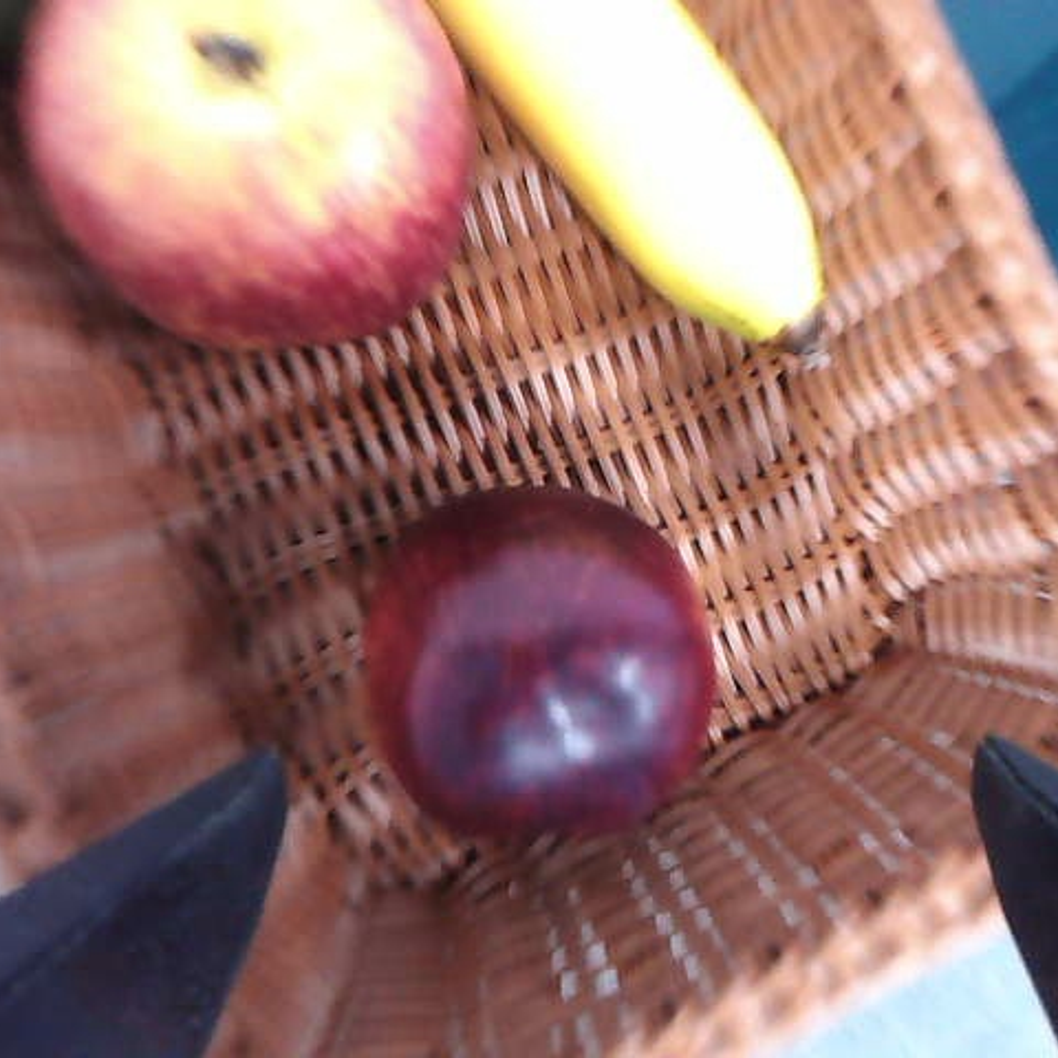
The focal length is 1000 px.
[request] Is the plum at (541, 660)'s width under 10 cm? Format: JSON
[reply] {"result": true}
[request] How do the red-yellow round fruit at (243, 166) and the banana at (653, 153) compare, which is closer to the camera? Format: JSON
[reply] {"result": "red-yellow round fruit"}
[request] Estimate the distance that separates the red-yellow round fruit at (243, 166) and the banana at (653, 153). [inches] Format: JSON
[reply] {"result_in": 2.9}
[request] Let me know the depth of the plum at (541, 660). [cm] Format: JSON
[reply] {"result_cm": 15.3}
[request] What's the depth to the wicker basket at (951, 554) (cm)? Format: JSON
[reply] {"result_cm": 20.8}
